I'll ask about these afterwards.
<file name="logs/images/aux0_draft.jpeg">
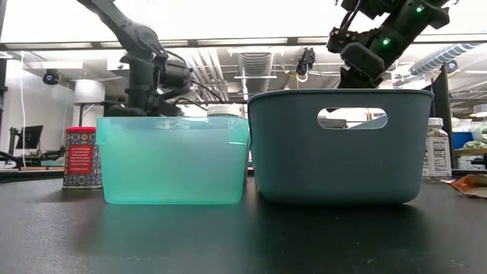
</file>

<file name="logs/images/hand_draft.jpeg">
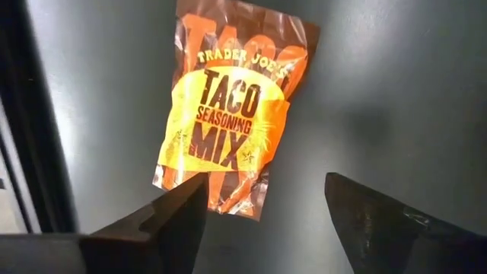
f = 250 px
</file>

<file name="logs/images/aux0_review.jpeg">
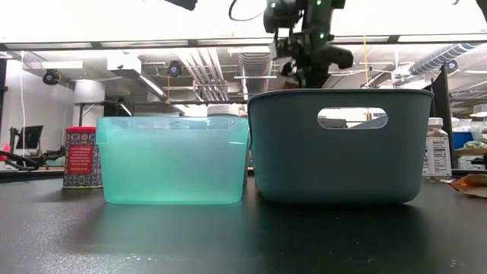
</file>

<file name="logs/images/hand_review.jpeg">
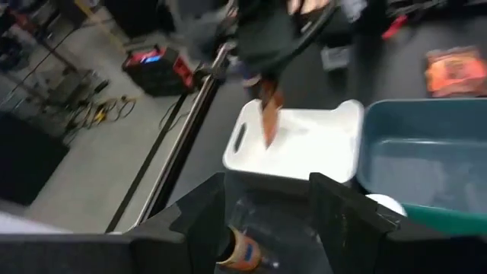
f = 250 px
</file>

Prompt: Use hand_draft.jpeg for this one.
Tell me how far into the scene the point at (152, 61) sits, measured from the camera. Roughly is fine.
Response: 15cm.

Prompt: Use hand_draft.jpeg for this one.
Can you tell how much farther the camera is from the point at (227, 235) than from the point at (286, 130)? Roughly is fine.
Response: 4cm.

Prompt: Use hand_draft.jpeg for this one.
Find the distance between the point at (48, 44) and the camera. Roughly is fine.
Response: 16cm.

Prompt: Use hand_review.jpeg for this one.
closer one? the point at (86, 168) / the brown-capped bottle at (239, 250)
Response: The brown-capped bottle at (239, 250).

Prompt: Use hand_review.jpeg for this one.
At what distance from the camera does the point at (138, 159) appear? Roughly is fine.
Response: 192cm.

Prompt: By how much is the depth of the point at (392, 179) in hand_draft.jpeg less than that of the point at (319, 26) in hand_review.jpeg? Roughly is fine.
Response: 9cm.

